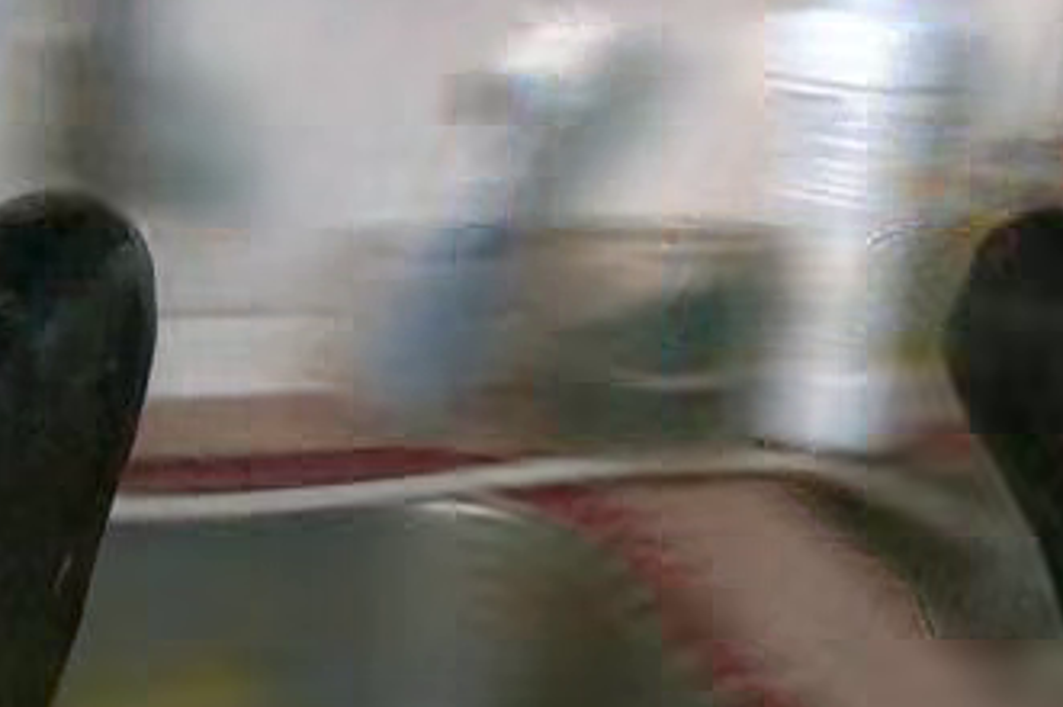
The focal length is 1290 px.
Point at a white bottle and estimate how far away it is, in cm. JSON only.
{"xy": [865, 65], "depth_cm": 53.5}
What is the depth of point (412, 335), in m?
0.527
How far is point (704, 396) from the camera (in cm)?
51.1
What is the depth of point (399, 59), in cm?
56.4
